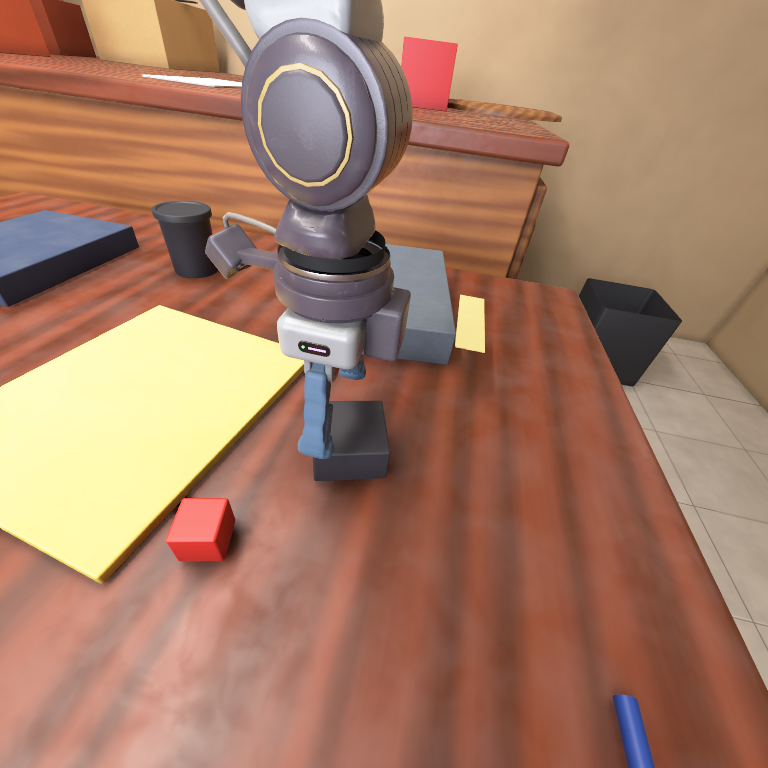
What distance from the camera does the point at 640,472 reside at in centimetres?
33.0

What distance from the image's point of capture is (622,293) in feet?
5.681

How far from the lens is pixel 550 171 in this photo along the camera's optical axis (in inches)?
68.09

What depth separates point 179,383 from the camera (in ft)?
1.132

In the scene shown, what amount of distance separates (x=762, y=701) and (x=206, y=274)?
685 millimetres

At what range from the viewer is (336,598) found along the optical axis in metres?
0.226

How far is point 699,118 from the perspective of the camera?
1508 millimetres

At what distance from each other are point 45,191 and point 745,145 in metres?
2.577

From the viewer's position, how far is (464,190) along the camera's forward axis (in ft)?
2.408

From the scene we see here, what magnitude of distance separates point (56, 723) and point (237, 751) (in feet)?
0.294

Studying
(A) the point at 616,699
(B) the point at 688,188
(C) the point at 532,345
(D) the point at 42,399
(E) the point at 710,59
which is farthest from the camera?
(B) the point at 688,188

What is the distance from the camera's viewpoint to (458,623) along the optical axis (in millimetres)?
222

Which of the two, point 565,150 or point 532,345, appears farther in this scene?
point 565,150

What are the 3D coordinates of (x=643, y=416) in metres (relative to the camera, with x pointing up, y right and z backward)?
(-0.141, 1.122, -1.534)

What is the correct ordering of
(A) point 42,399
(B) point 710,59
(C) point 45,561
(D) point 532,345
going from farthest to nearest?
1. (B) point 710,59
2. (D) point 532,345
3. (A) point 42,399
4. (C) point 45,561

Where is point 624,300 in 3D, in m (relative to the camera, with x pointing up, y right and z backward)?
(0.412, 1.186, -1.750)

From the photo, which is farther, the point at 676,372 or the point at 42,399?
the point at 676,372

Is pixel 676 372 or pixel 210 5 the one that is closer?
pixel 210 5

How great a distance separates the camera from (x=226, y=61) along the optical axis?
1722mm

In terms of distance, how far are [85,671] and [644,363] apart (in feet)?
6.424

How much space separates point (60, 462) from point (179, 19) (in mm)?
1935

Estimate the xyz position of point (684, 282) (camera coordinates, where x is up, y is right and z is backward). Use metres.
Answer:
(0.547, 1.620, -1.912)

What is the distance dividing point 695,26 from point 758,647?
2.097 metres
